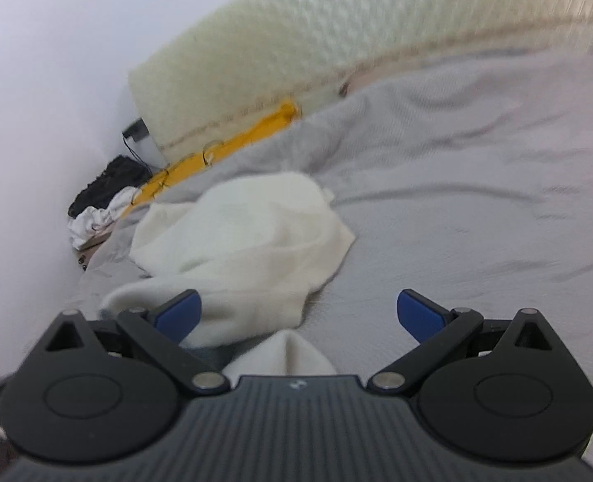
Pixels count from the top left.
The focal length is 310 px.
Estimate depth: the point at (536, 99). -> About 41.8 centimetres from the camera.
In terms of depth, which comes first from the camera: the point at (429, 224) or the point at (489, 51)? -> The point at (429, 224) is nearer.
What depth would a depth sensor at the camera report for the point at (235, 172)? -> 68.7 centimetres from the camera.
Length of the straight line joining the point at (489, 51) and the point at (536, 99)? -> It's about 32.8 centimetres.
Let me know the depth of the point at (547, 154). -> Approximately 34.9 centimetres.
